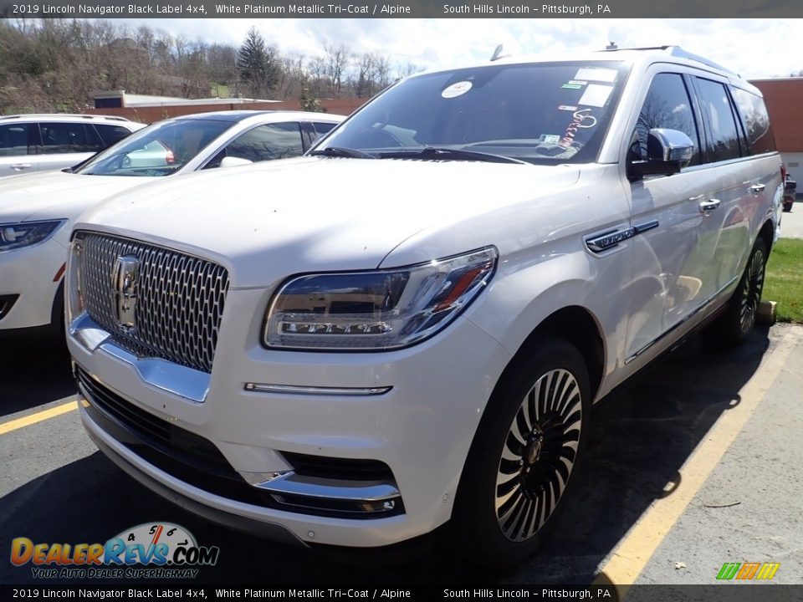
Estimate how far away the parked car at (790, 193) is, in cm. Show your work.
Edge pixels: (790, 175), (786, 212)
Real size ≈ 36.5 cm
Size in pixels = √((790 − 786)² + (212 − 175)²) = 37 px
Focal length ≈ 630 px
Depth = focal length × real size / size in pixels = 630 × 36.5 / 37 = 621.5 cm
